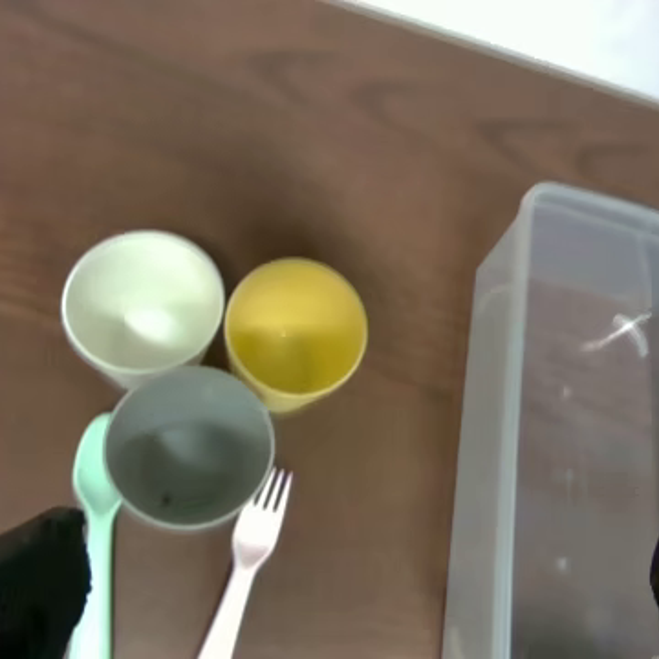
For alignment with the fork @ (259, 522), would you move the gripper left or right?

The answer is left.

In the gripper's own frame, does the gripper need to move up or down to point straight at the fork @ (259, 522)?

In the tool frame, the vertical direction toward the fork @ (259, 522) is down.

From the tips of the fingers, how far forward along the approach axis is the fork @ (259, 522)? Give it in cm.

19.2 cm from the fingertips.

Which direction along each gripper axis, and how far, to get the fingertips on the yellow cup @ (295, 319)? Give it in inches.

Move the gripper 1.7 in left, 3.5 in down and 10.8 in forward.

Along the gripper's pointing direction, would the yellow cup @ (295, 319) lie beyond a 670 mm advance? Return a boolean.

False

